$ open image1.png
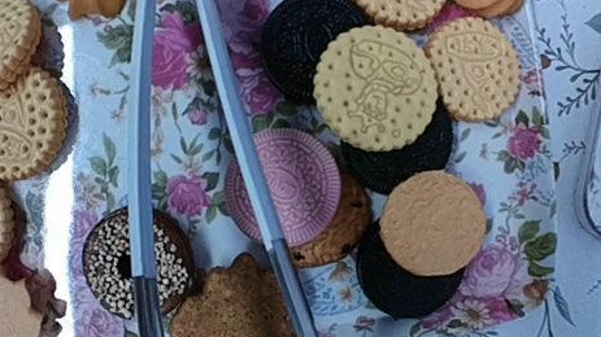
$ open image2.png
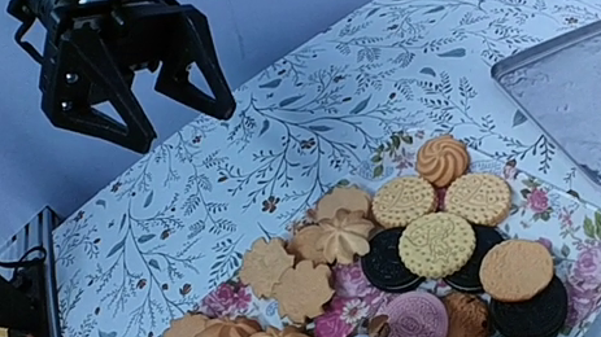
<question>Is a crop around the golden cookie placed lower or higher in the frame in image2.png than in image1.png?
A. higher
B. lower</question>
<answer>B</answer>
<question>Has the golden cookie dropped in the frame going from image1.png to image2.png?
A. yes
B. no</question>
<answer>A</answer>
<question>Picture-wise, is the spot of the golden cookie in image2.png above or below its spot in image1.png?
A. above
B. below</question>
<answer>B</answer>
